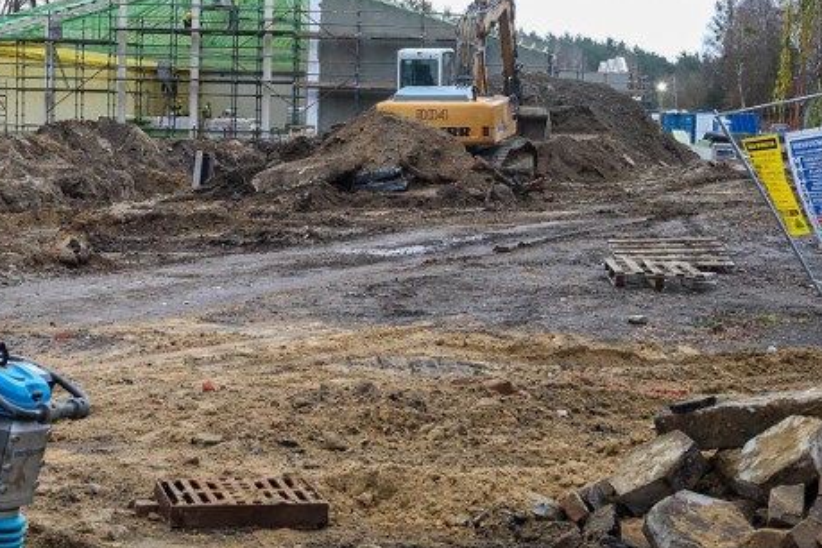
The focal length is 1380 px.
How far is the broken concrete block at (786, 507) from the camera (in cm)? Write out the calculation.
Opposite edges: (786, 484), (786, 526)
Physical span ≈ 15.8 cm
Span in pixels = 526 - 484 = 42 px
Depth = focal length · physical span / span in pixels = 1380 · 15.8 / 42 = 519.1 cm
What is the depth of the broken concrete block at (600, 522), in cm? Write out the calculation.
Opposite edges: (601, 506), (601, 539)
Physical span ≈ 12.8 cm
Span in pixels = 539 - 506 = 33 px
Depth = focal length · physical span / span in pixels = 1380 · 12.8 / 33 = 535.3 cm
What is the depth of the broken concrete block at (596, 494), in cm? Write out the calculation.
Opposite edges: (582, 501), (613, 487)
Physical span ≈ 13.7 cm
Span in pixels = √((613 - 582)² + (501 - 487)²) = 34 px
Depth = focal length · physical span / span in pixels = 1380 · 13.7 / 34 = 556.1 cm
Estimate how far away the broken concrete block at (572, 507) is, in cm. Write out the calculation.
Opposite edges: (564, 493), (583, 523)
Physical span ≈ 14.5 cm
Span in pixels = √((583 - 564)² + (523 - 493)²) = 36 px
Depth = focal length · physical span / span in pixels = 1380 · 14.5 / 36 = 555.8 cm
